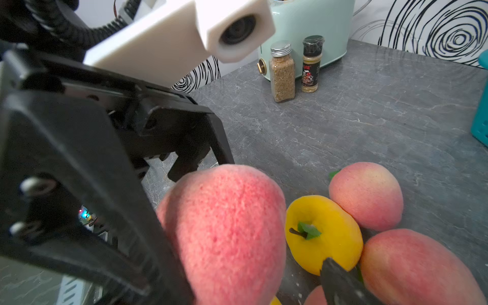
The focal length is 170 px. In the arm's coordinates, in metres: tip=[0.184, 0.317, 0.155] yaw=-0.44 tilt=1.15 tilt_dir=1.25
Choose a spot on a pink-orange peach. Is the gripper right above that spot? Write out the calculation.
Pink-orange peach: at (412, 272)
Spot straight below the gripper: (239, 248)
Gap right in the picture ≈ 0.118 m
Gap up in the picture ≈ -0.005 m
Picture right, in the arm's axes = (cos(yaw), sin(yaw)) = (cos(-0.44), sin(-0.44)) = (0.905, -0.426)
Picture up, in the arm's axes = (-sin(yaw), cos(yaw)) = (0.426, 0.905)
Move = gap right * picture right + gap up * picture up = 0.118 * (0.905, -0.426) + (-0.005) * (0.426, 0.905) = (0.105, -0.055) m
Goal = tip + move = (0.184, 0.317) + (0.105, -0.055) = (0.289, 0.262) m
Distance to move = sqrt(0.105^2 + (-0.055)^2) = 0.119 m
Lined up (within 0.02 m)? 0.119 >= 0.02, so no
